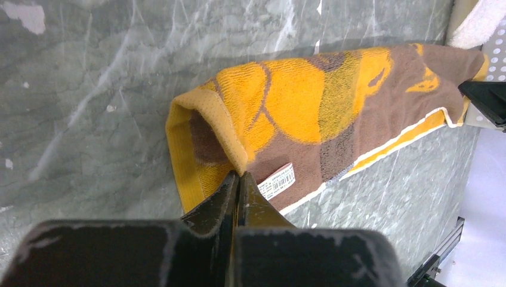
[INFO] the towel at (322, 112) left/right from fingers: 6.3 cm to the right
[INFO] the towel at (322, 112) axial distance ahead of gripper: 7.4 cm
